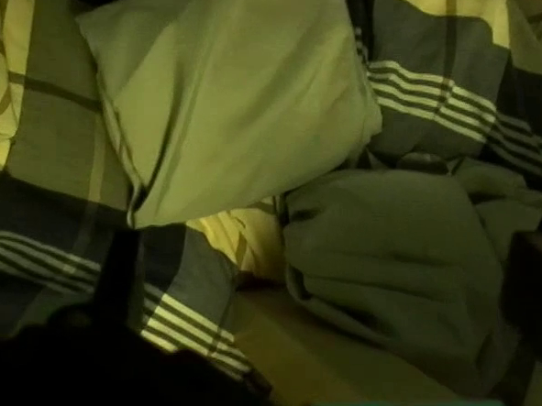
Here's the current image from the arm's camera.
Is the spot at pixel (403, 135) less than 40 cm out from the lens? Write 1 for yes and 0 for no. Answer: 0
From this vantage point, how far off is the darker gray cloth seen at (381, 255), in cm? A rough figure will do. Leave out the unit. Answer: 51
